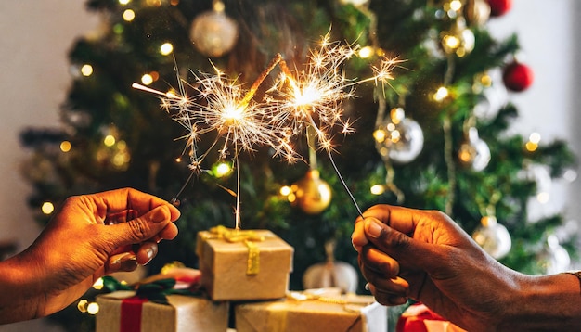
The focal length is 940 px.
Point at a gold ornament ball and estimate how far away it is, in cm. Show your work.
Location: (213, 33)
Endpoints: (191, 25), (235, 41)
Size in the image = √((235 - 191)² + (41 - 25)²) = 47 px
Real size ≈ 6.5 cm
Distance = focal length · real size / size in the image = 940 · 6.5 / 47 = 130.0 cm
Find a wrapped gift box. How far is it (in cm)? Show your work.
Location: (243, 264)
Endpoints: (198, 255), (290, 271)
Size in the image = √((290 - 198)² + (271 - 255)²) = 93 px
Real size ≈ 12.8 cm
Distance = focal length · real size / size in the image = 940 · 12.8 / 93 = 129.4 cm
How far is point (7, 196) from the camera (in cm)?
181.6
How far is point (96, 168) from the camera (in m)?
1.606
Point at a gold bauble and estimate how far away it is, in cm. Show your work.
Location: (312, 193)
Endpoints: (310, 170), (313, 213)
Size in the image = √((313 - 310)² + (213 - 170)²) = 43 px
Real size ≈ 7.1 cm
Distance = focal length · real size / size in the image = 940 · 7.1 / 43 = 155.2 cm
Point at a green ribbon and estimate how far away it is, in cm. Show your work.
Location: (148, 289)
Endpoints: (103, 285), (200, 294)
Size in the image = √((200 - 103)² + (294 - 285)²) = 97 px
Real size ≈ 13.3 cm
Distance = focal length · real size / size in the image = 940 · 13.3 / 97 = 128.9 cm
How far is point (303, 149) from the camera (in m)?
1.141
